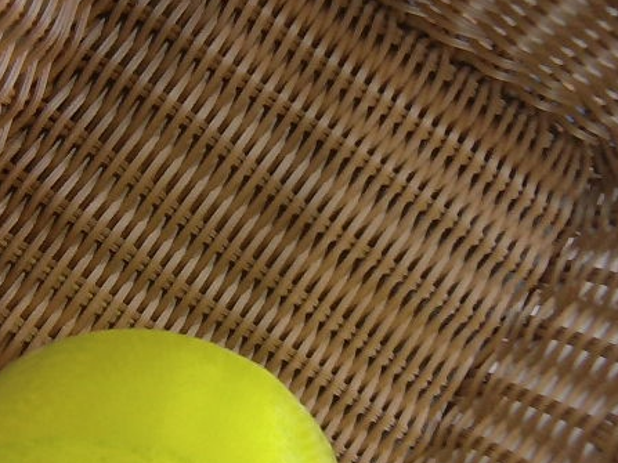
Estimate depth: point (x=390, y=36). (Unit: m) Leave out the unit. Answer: 0.217
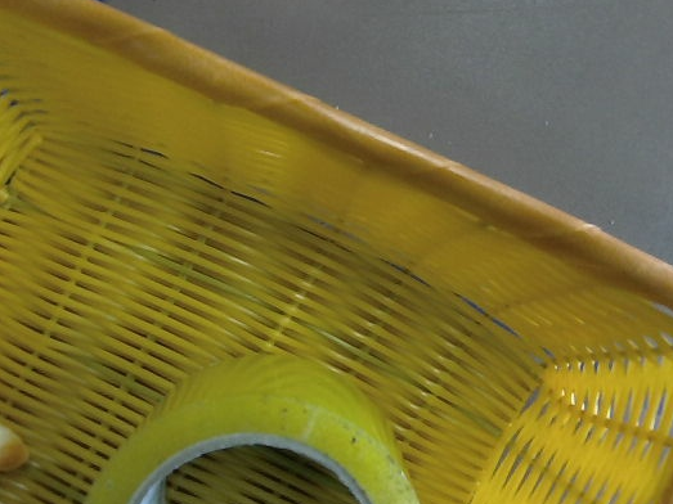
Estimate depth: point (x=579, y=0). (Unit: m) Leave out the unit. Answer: 0.235
